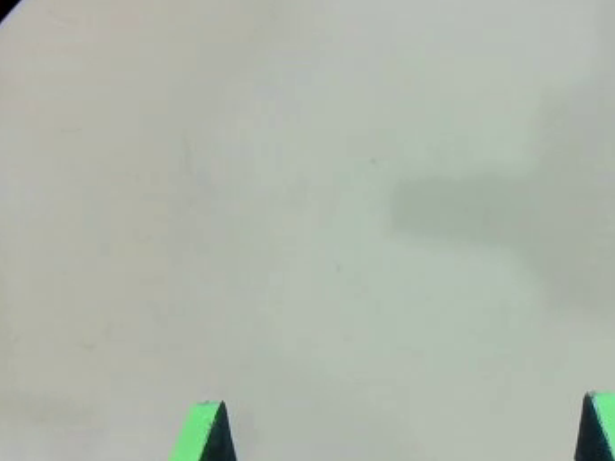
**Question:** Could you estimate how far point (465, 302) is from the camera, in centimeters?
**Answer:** 32.8

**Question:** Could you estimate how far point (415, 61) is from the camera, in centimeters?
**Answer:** 31.8

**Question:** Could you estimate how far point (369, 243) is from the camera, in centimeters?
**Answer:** 33.9

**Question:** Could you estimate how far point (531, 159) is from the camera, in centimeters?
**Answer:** 30.8

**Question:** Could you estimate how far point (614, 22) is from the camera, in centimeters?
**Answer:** 28.5

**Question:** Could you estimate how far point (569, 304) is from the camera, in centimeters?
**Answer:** 31.2

